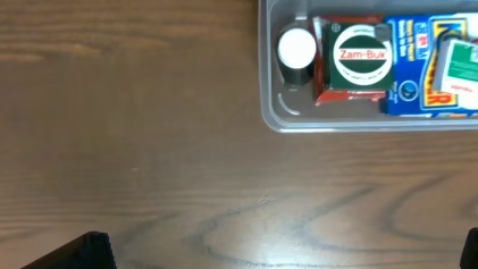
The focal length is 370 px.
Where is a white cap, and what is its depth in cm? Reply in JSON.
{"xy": [296, 42], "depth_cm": 28.7}
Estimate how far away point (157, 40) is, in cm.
39.7
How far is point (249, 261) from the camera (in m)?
0.40
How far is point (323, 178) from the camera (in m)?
0.41
